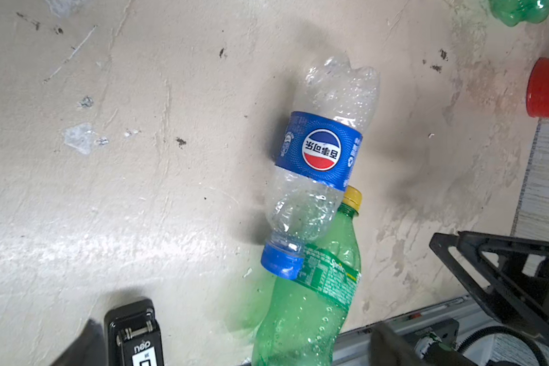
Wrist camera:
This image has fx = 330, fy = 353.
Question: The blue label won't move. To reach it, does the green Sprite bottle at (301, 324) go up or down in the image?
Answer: Up

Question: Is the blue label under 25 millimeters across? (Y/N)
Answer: N

